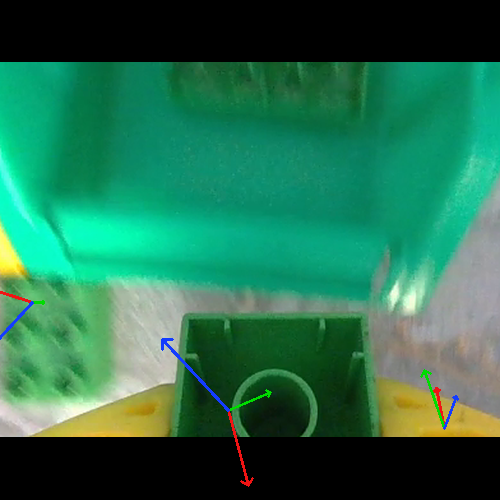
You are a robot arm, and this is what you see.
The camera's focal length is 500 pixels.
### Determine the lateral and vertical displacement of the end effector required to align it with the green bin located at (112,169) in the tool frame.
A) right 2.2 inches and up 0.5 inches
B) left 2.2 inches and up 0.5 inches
B) left 2.2 inches and up 0.5 inches

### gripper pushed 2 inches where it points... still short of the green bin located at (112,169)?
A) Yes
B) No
A) Yes

